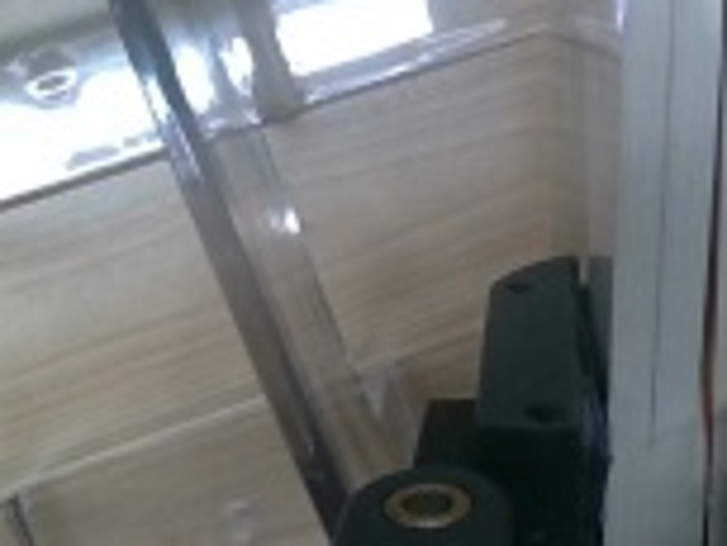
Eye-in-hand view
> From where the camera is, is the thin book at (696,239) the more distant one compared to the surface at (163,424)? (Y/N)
N
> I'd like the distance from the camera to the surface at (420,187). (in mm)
Close to 221 millimeters.
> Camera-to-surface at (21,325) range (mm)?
The camera is 227 millimeters from the surface at (21,325).
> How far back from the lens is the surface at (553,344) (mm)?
Its depth is about 93 millimeters.
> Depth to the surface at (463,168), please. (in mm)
The surface at (463,168) sits about 221 millimeters away.
